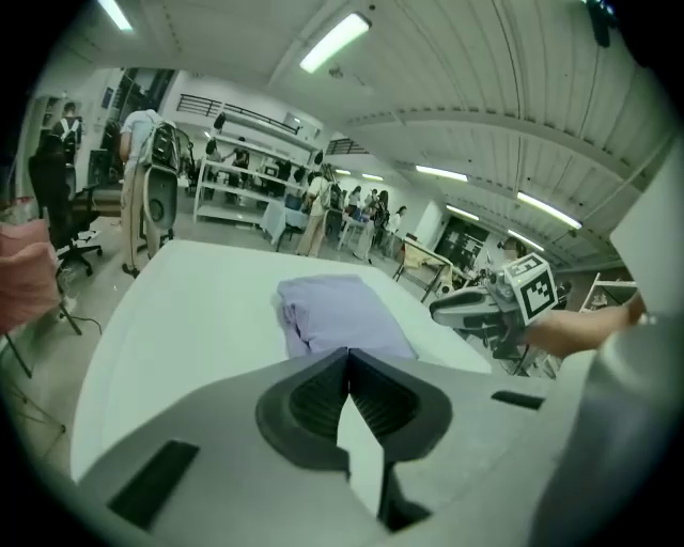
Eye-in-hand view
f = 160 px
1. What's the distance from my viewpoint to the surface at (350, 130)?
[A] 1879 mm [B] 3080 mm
[B]
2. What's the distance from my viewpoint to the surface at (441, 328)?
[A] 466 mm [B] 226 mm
[A]
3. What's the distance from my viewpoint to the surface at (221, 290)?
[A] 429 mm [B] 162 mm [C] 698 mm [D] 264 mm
[D]
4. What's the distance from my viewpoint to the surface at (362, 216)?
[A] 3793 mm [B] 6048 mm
[A]
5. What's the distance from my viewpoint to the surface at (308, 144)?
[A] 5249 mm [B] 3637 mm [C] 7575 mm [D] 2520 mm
[D]
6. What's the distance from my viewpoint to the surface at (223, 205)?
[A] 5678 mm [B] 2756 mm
[B]
